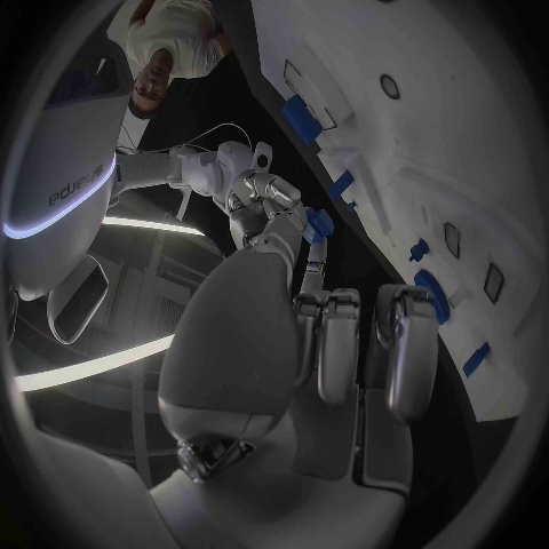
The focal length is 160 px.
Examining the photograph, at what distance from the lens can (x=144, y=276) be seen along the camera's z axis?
168.3 centimetres

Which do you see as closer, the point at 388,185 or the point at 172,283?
the point at 388,185

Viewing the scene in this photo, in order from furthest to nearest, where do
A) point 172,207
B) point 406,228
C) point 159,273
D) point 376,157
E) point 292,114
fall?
point 159,273, point 172,207, point 292,114, point 406,228, point 376,157

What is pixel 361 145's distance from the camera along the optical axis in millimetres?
124

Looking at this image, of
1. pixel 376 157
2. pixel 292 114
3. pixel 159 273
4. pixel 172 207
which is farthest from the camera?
pixel 159 273

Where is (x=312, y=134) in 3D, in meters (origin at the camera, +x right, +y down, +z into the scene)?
(0.052, -0.161, 0.180)

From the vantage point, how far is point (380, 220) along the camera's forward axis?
17.8 centimetres

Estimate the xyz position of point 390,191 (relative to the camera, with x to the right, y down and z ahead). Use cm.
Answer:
(12.0, -7.1, 12.7)

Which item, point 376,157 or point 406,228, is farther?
point 406,228

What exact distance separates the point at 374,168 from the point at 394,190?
29 mm

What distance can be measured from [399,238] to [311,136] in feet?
0.545

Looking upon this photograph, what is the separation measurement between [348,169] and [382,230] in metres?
0.083

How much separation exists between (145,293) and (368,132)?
243.7cm

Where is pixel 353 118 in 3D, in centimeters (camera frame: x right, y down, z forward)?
(7.1, -11.6, 10.2)

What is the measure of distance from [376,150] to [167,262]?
270.4cm

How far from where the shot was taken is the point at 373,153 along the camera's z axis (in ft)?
0.374

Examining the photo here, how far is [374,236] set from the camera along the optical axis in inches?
11.29

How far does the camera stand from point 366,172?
5.88 inches

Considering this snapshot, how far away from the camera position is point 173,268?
219.6 cm

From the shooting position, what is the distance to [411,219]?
107 mm

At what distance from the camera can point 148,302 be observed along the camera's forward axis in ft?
5.455

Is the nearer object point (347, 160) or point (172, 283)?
point (347, 160)

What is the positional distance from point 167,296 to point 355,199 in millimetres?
2556
